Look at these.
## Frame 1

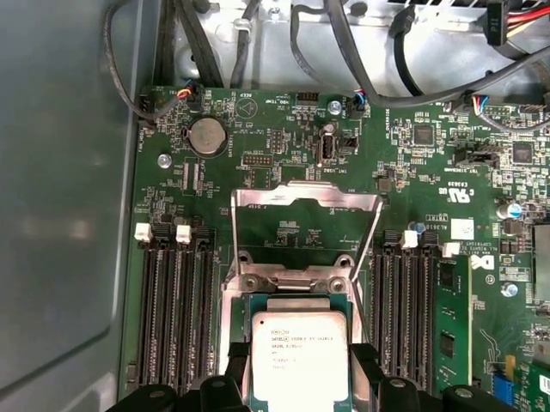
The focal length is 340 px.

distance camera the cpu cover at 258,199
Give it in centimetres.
13.7 centimetres

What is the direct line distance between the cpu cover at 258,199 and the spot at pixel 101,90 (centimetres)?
9.1 centimetres

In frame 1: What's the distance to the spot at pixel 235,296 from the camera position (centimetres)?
18.2 centimetres

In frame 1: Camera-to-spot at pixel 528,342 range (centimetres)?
18.5 centimetres

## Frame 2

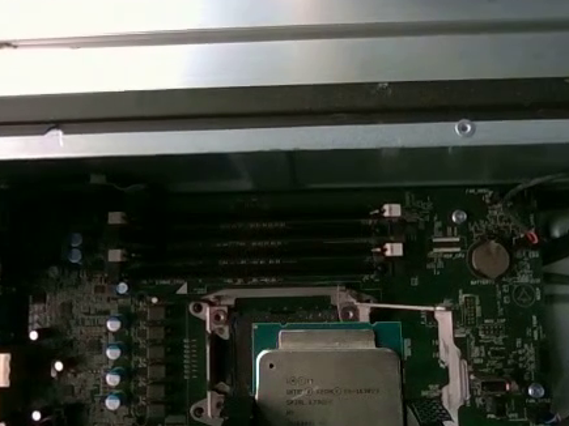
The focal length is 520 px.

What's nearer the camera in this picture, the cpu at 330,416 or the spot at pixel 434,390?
the cpu at 330,416

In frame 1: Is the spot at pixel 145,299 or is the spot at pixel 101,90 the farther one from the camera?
the spot at pixel 145,299

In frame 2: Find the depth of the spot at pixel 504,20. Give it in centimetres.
31.1 centimetres

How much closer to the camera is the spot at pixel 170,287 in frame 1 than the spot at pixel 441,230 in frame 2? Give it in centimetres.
10.6 centimetres

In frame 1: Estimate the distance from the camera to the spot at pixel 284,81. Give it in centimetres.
21.0 centimetres

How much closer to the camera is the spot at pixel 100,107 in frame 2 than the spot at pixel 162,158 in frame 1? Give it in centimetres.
4.3 centimetres

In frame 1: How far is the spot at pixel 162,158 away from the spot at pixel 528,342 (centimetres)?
22.7 centimetres

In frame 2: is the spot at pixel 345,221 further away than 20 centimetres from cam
yes

